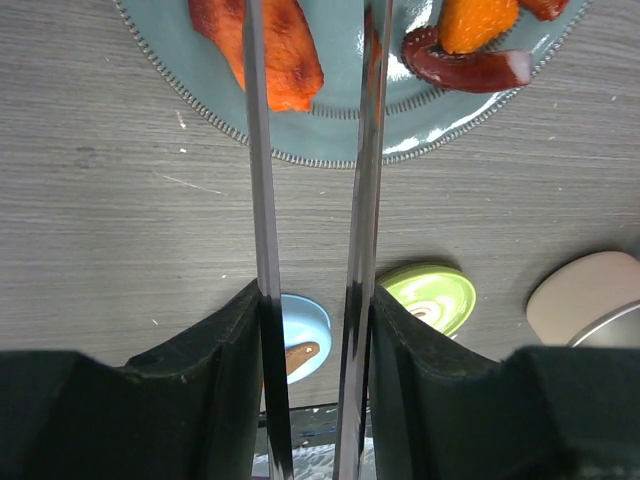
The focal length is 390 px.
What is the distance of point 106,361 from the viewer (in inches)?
12.47

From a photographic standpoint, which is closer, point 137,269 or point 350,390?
point 350,390

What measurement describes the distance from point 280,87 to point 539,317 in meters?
0.338

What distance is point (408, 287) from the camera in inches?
12.33

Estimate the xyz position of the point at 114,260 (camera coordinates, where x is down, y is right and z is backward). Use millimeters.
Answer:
(12, -133, -251)

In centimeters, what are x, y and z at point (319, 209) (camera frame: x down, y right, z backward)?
(-2.1, -0.1, -26.0)

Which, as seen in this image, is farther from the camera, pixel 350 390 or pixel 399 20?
pixel 399 20

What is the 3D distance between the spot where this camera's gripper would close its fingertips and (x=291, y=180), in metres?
0.107

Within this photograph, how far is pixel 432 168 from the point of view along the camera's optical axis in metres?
0.258

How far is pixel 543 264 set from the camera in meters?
0.361

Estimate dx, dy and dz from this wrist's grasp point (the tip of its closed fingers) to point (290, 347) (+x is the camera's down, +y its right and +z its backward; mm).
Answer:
(69, -22, -169)

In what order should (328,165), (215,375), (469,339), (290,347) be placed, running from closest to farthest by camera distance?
(215,375) < (328,165) < (290,347) < (469,339)

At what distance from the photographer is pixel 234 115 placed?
0.185 m

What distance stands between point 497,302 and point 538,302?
3.7cm

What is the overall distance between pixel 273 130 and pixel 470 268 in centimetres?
22.6

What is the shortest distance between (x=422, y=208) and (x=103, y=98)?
0.205 metres

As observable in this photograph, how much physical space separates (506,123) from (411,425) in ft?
0.757

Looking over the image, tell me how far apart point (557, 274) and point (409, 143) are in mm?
242

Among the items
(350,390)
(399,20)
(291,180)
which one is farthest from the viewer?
(291,180)

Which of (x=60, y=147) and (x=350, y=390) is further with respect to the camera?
(x=60, y=147)

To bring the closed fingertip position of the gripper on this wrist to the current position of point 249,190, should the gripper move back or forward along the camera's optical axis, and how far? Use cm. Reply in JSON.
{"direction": "forward", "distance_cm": 8.9}

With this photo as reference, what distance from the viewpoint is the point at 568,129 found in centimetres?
26.1

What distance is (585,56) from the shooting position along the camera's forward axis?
227mm

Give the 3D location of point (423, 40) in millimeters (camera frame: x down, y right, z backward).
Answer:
(-89, 45, -172)

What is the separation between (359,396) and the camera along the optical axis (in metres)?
0.116

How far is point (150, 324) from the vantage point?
0.979 ft

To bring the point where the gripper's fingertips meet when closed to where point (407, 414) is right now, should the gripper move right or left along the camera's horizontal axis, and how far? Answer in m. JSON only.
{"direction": "right", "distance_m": 0.018}
